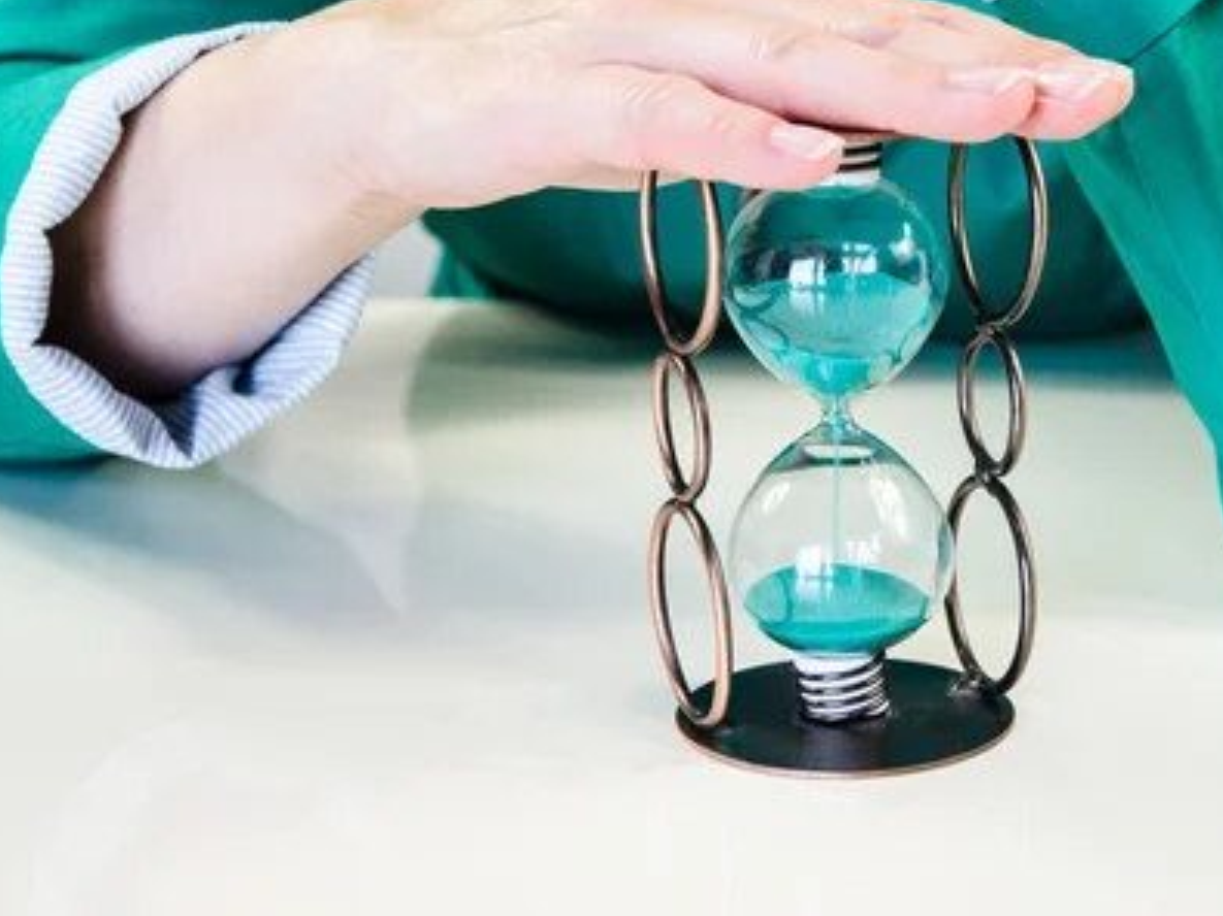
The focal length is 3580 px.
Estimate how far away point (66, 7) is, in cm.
103.7
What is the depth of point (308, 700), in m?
0.785
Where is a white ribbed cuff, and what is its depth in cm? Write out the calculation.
Pixel: (75, 375)
Edge pixels: (66, 100), (218, 453)
Size in pixels = √((218 - 66)² + (453 - 100)²) = 384 px
Physical size ≈ 10.1 cm
Distance from the camera = focal length × physical size / size in pixels = 3580 × 10.1 / 384 = 94.2 cm
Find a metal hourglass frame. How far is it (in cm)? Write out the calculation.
Pixel: (911, 688)
Edge pixels: (831, 775), (856, 137)
Size in pixels = √((856 - 831)² + (775 - 137)²) = 638 px
Physical size ≈ 13.5 cm
Distance from the camera = focal length × physical size / size in pixels = 3580 × 13.5 / 638 = 75.8 cm
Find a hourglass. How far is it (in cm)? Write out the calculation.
Pixel: (840, 478)
Edge pixels: (840, 769), (846, 143)
Size in pixels = √((846 - 840)² + (769 - 143)²) = 626 px
Physical size ≈ 13.1 cm
Distance from the camera = focal length × physical size / size in pixels = 3580 × 13.1 / 626 = 74.9 cm
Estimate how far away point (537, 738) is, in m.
0.758
